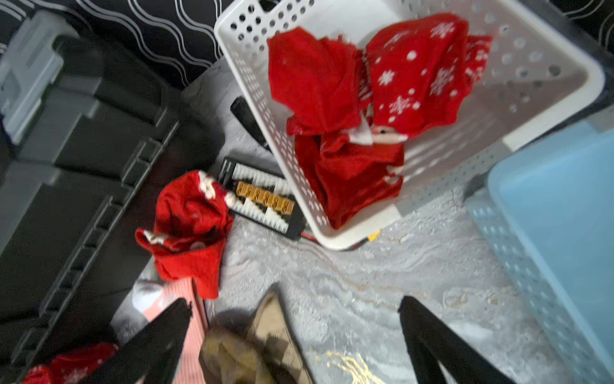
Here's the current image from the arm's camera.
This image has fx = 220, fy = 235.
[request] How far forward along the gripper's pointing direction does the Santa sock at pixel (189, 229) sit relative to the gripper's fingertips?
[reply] About 17.0 cm.
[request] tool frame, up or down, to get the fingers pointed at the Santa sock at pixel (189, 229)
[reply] Down.
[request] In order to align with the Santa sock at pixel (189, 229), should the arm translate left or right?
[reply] Left.
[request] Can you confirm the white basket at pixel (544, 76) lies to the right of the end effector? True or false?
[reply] True.
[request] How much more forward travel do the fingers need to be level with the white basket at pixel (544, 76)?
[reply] About 11.1 cm.
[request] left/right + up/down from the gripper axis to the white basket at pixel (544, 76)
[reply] 17.7 cm to the right; 8.6 cm up.
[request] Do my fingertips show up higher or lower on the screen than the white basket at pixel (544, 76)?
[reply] Lower.
